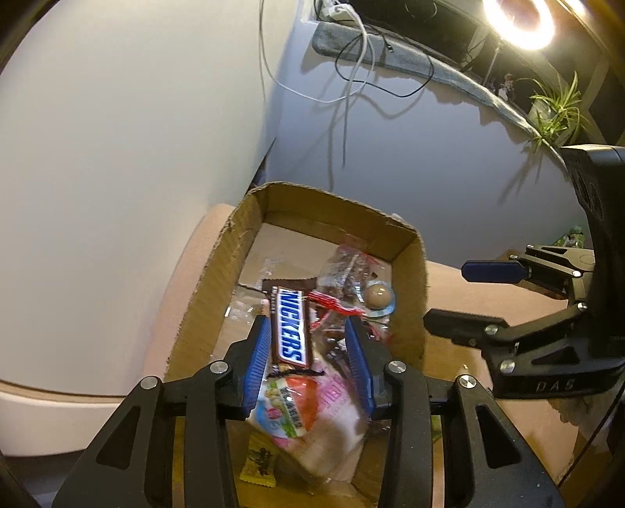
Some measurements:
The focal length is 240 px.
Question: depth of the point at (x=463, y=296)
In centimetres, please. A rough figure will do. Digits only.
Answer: 27

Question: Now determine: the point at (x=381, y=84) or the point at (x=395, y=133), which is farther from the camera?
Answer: point at (x=395, y=133)

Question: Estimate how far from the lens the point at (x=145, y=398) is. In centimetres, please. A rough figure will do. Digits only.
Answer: 5

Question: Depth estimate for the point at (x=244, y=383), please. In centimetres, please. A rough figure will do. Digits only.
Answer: 7

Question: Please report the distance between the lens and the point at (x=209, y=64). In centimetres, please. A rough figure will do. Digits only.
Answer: 16

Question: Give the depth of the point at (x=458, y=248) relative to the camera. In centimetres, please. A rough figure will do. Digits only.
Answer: 79

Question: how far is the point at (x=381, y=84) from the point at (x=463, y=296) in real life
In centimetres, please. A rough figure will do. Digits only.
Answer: 46

